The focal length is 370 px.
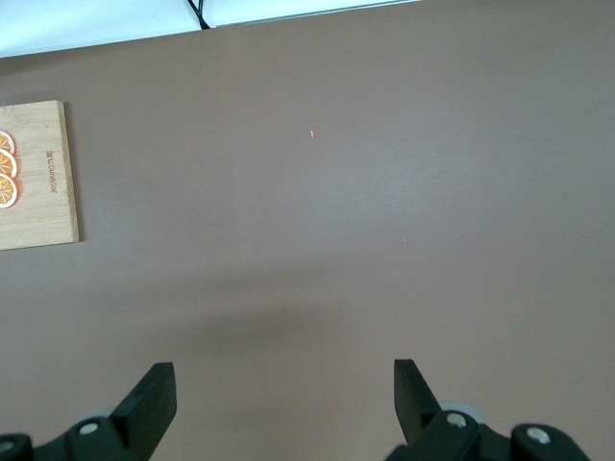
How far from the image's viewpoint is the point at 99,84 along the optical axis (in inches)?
24.47

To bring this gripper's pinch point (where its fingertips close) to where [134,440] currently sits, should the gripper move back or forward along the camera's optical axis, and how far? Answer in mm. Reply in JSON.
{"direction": "back", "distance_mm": 49}

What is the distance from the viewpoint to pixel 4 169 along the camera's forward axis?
2.019 feet

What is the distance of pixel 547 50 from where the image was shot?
584mm

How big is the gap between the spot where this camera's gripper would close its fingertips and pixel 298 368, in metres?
0.48

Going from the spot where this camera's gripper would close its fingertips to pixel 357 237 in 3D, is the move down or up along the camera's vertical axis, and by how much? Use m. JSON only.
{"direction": "up", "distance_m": 0.051}

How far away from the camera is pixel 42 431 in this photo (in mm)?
641

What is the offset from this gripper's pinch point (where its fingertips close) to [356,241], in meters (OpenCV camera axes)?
(0.087, -0.044, 0.443)

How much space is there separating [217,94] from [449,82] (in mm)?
377

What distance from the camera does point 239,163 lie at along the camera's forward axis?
0.61 meters

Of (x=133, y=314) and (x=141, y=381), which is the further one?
(x=133, y=314)

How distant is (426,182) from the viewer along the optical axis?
0.60 m

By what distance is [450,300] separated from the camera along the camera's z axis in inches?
23.69

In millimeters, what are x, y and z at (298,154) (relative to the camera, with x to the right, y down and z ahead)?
(-19, -127, 608)

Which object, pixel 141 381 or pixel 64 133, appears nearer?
pixel 141 381

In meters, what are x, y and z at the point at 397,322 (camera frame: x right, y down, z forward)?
(0.143, 0.147, 0.607)

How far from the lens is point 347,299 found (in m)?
0.61

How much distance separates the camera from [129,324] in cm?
62.9

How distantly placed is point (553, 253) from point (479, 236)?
12.2 cm

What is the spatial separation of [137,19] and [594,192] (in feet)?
2.61

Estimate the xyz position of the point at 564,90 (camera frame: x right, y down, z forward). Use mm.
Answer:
(404, -225, 585)

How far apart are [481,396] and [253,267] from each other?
430mm

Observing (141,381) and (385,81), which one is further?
(385,81)

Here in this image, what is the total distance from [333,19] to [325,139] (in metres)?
0.20

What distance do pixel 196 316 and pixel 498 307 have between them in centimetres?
49.6
